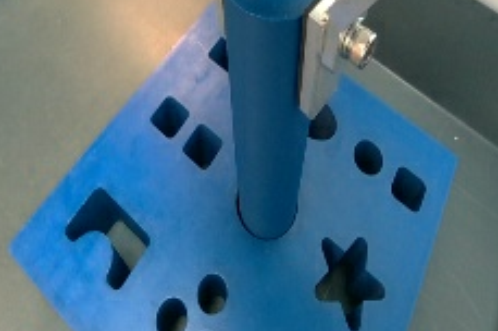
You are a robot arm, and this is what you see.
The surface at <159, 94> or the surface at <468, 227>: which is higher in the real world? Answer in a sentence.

It's the surface at <159, 94>.

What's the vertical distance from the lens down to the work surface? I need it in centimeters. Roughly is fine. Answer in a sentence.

It's 27 centimetres up.

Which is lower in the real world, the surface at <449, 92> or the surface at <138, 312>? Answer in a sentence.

It's the surface at <449, 92>.

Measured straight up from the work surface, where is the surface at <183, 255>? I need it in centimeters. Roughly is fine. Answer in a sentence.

It's 5 centimetres up.

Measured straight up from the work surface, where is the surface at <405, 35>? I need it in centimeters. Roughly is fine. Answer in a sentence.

It's 4 centimetres up.

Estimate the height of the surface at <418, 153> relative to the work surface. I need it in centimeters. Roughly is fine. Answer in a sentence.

It's 5 centimetres up.

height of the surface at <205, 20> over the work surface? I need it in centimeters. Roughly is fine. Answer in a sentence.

Its height is 4 centimetres.

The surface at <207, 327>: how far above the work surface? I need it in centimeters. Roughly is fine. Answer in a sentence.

Its height is 5 centimetres.

